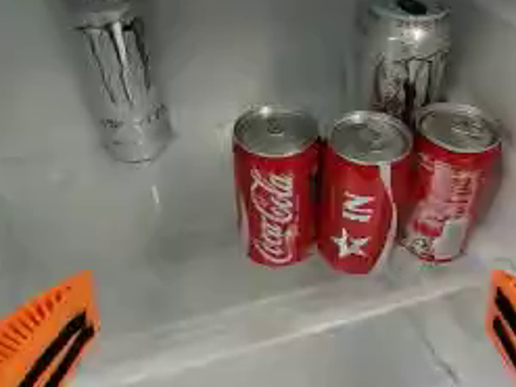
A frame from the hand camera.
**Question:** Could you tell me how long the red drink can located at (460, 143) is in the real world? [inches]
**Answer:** 4.3 in

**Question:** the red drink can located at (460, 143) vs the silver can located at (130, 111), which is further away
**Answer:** the silver can

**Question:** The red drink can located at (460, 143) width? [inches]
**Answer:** 2.2 in

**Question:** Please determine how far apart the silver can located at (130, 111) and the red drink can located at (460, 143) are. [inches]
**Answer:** 10.5 in

